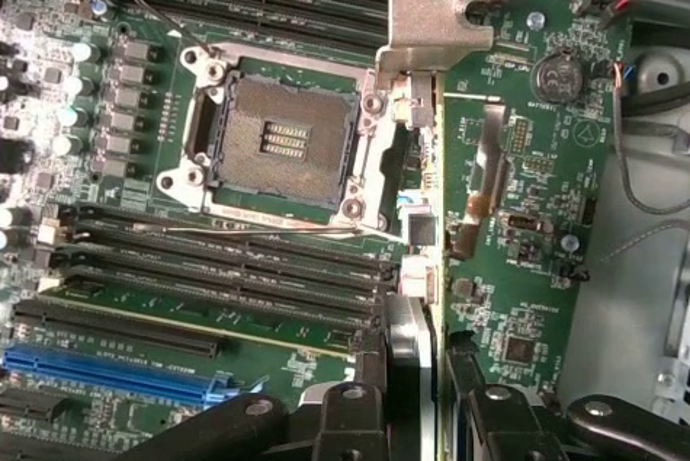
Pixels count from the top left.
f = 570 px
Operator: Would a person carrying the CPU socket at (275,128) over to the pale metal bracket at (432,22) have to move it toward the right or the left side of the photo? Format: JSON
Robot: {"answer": "right"}
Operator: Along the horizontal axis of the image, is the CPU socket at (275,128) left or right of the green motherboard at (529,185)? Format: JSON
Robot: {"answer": "left"}
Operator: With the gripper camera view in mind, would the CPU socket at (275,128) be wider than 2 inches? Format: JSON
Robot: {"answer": true}
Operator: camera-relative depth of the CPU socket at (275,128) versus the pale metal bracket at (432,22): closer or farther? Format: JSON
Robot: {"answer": "farther"}
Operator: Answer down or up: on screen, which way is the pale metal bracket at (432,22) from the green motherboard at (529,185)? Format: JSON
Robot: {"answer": "up"}
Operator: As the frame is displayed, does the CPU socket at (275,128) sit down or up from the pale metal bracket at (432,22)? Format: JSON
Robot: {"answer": "down"}
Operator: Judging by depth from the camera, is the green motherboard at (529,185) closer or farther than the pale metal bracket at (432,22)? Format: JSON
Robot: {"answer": "farther"}
